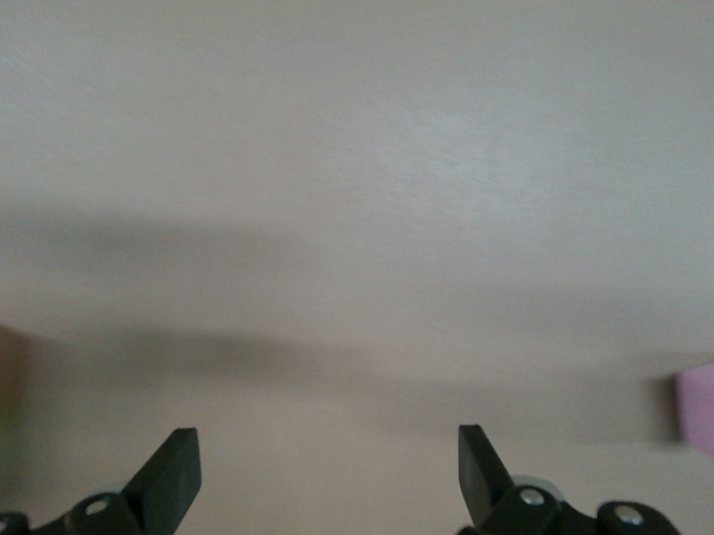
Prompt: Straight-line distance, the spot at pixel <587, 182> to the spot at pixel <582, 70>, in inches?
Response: 2.8

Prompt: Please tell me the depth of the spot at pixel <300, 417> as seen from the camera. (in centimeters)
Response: 29.1

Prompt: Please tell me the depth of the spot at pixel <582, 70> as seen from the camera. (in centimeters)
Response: 27.8

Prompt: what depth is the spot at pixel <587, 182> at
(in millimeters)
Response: 290

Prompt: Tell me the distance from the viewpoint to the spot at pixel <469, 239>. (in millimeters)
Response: 286

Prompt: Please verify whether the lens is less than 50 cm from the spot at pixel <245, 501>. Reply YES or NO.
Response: YES.

